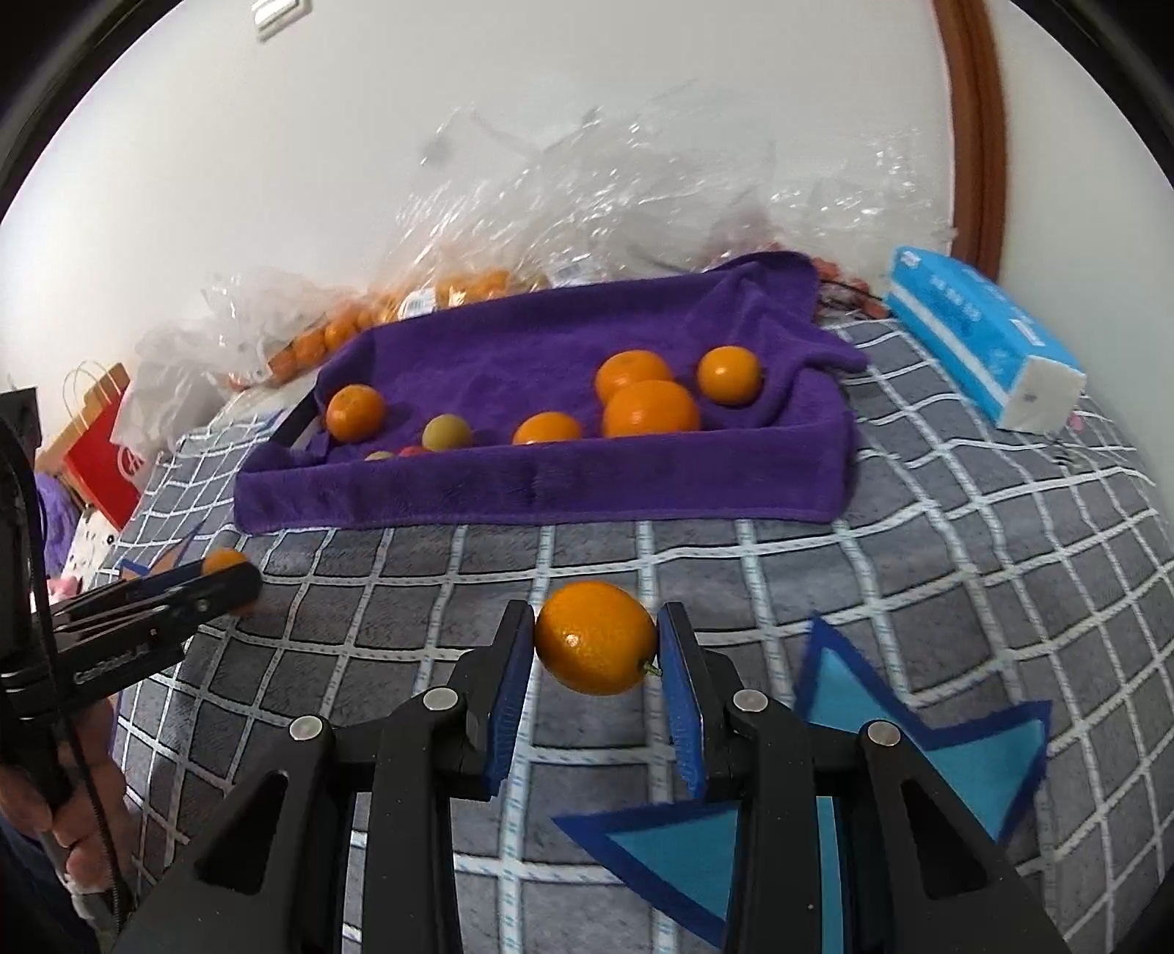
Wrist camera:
width of the round orange at (593, 634)? Report lengths in mm. Approximately 30mm
Quick one: the blue tissue pack or the purple towel at (511, 359), which is farther out from the camera? The purple towel
